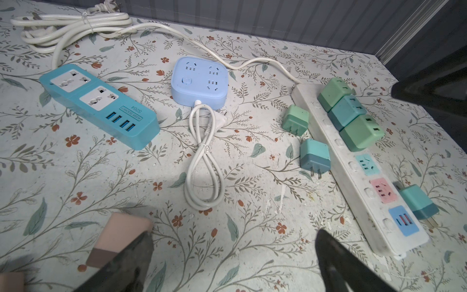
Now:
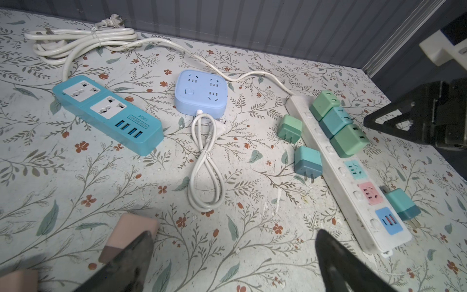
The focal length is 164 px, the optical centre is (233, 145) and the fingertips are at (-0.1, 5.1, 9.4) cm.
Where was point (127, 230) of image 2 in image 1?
[118, 231]
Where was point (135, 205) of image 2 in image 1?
[128, 203]
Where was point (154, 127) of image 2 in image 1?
[147, 119]
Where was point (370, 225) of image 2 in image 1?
[382, 226]
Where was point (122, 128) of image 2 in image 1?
[114, 120]
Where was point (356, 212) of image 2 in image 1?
[367, 210]
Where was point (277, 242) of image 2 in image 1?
[280, 242]
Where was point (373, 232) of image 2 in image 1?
[386, 233]
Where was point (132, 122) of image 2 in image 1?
[124, 113]
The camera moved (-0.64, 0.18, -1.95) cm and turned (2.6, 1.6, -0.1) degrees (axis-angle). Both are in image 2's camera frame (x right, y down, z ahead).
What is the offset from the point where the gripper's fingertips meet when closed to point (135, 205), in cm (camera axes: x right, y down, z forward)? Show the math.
Same point in image 1: (128, 203)
Lens distortion: small
Without the rotation = (128, 203) rotated by (-2.6, -1.6, 0.1) degrees = (119, 213)
Disparity in x = 119 - 135 = -16 px
Pixels from centre = 119 - 233 = -114 px
Depth = (focal length * move right - pixels from centre * move ahead) / disparity = (164 * (-0.64) - (-114) * (-1.95)) / (-16) = (-104.96 - 222.3) / (-16) = -327.26 / (-16) = 20.5 cm
Right of the camera ≈ -12.4 cm
Down from the camera ≈ 6.9 cm
Offset = (right, down, depth) - fingertips = (-12.4, 6.9, 20.5) - (-0.1, 5.1, 9.4) = (-12.3, 1.8, 11.1) cm
Between the fingers? no
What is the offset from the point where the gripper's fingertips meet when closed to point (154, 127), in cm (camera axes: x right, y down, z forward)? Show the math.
Same point in image 1: (147, 119)
Lens distortion: small
Without the rotation = (147, 119) rotated by (-2.6, -1.6, 0.1) degrees = (142, 126)
Disparity in x = 142 - 154 = -12 px
Pixels from centre = 142 - 233 = -91 px
Depth = (focal length * move right - pixels from centre * move ahead) / disparity = (164 * (-0.64) - (-91) * (-1.95)) / (-12) = (-104.96 - 177.45) / (-12) = -282.41 / (-12) = 23.5 cm
Right of the camera = (x - centre x) * depth / focal length = (154 - 233) * 23.5 / 164 = -11.3 cm
Down from the camera = (y - centre y) * depth / focal length = (127 - 145) * 23.5 / 164 = -2.6 cm
Offset = (right, down, depth) - fingertips = (-11.3, -2.6, 23.5) - (-0.1, 5.1, 9.4) = (-11.2, -7.7, 14.1) cm
Between the fingers? no
